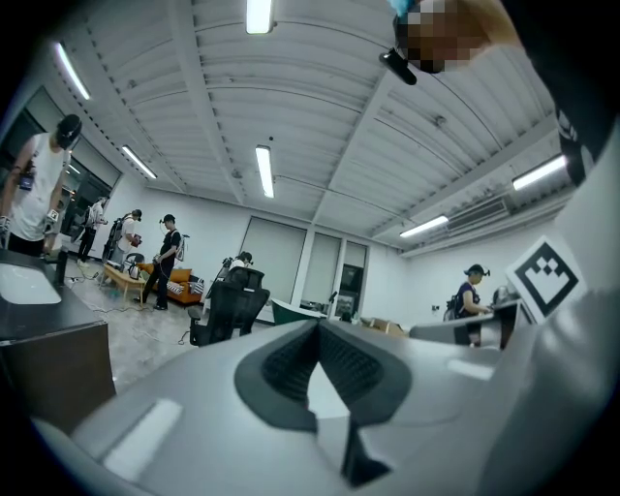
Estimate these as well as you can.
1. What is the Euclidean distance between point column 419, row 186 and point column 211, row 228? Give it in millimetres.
They're about 4510 millimetres apart.
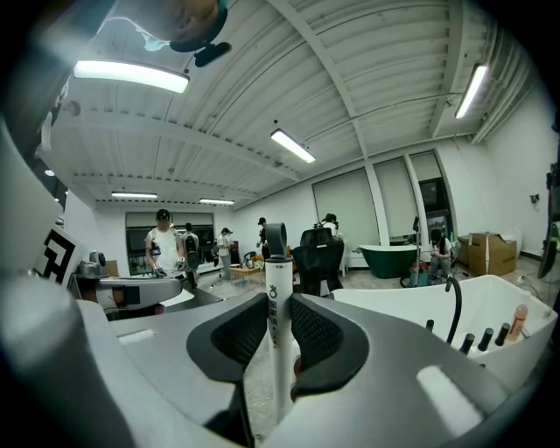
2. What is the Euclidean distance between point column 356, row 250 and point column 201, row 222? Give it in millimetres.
They're about 5369 millimetres apart.
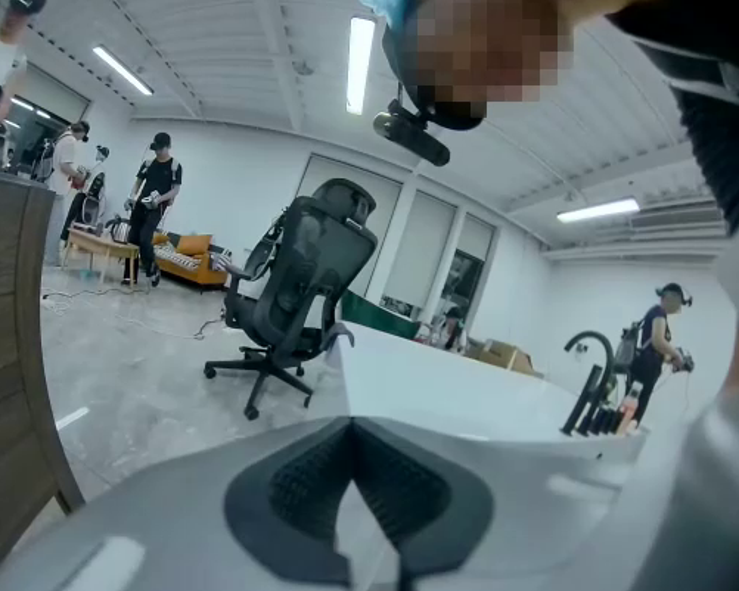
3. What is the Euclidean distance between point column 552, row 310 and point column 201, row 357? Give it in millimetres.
They're about 5115 millimetres apart.
